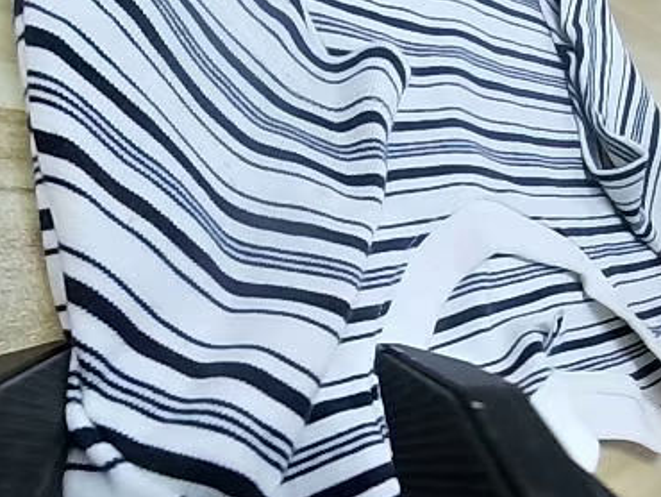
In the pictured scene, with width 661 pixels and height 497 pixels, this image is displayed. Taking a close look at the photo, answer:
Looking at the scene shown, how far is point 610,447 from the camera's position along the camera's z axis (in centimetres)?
19.0

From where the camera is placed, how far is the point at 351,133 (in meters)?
0.154

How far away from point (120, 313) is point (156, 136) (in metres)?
0.037

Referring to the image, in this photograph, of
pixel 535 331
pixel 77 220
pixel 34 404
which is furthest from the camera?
pixel 535 331

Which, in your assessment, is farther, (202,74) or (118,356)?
(202,74)

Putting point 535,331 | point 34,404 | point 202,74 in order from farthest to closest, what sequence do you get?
point 535,331 → point 202,74 → point 34,404

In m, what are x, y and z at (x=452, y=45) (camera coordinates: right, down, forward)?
(0.041, -0.069, 0.211)

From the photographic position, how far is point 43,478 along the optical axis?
0.232ft

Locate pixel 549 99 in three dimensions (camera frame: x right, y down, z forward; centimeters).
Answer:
(8.4, -5.7, 24.2)

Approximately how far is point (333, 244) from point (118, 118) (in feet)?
0.189

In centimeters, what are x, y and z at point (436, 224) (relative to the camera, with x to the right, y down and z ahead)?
(3.1, -0.7, 17.3)

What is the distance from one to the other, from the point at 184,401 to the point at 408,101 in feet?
0.415

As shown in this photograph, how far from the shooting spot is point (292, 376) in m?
0.115

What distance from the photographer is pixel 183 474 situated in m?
0.084

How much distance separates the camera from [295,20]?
158mm

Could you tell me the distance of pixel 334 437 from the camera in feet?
0.377

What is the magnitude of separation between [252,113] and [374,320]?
2.25 inches

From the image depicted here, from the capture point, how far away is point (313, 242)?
5.25 inches

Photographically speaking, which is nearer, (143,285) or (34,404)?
(34,404)

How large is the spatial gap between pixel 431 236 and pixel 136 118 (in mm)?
95

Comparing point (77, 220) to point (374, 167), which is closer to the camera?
point (77, 220)

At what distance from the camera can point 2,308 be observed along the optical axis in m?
0.093

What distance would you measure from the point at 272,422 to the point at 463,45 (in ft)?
0.531
